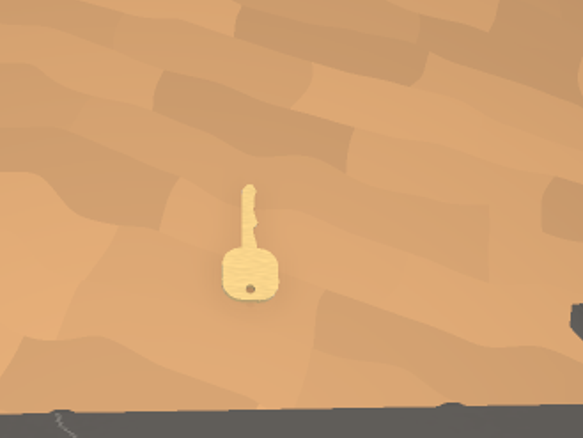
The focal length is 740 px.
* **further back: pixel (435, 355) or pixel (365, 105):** Pixel (365, 105).
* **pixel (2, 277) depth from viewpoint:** 29.8 cm.
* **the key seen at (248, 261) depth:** 31.7 cm.
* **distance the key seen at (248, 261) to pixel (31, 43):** 16.1 cm.
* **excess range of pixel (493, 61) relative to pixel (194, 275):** 9.1 cm.
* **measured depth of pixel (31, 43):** 36.0 cm.
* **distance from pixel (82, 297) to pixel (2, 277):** 3.4 cm.
